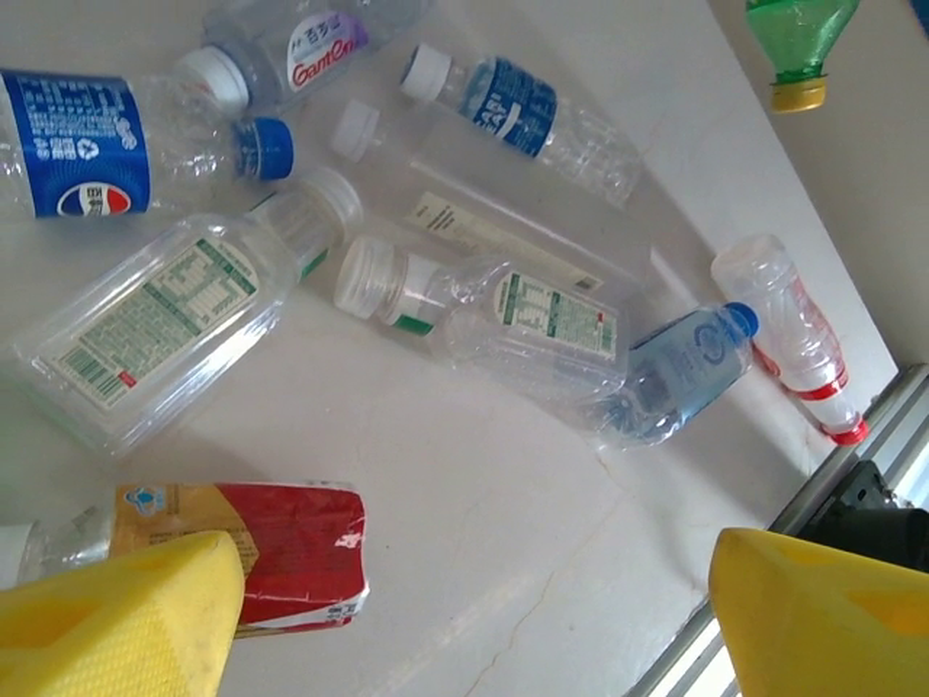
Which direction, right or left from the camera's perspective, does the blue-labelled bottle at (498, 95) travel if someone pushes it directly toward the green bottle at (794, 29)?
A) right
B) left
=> A
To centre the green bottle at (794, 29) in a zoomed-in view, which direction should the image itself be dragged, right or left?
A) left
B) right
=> A
